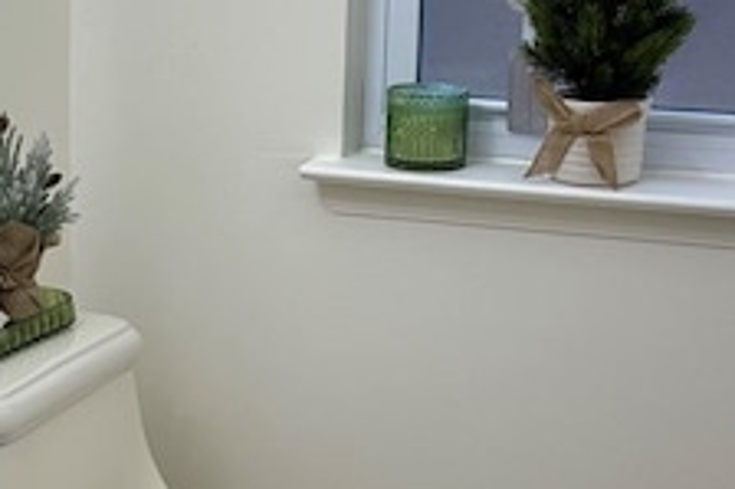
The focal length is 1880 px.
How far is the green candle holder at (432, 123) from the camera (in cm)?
248.4
